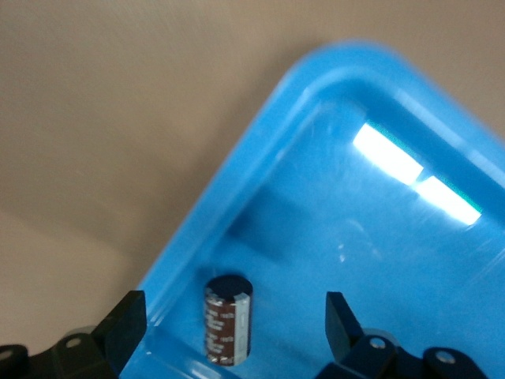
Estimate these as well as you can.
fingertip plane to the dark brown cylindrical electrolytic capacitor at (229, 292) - 0.011 metres
